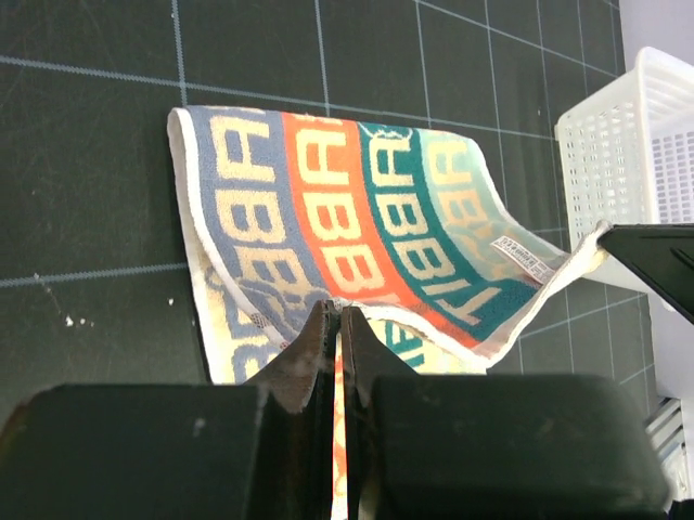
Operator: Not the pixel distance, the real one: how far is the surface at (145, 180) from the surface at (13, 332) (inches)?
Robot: 3.9
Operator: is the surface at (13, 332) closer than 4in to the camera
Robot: nope
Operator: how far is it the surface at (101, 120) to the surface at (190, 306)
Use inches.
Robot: 4.4
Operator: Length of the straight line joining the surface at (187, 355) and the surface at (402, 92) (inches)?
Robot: 10.6
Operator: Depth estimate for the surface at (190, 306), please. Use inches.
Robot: 9.8
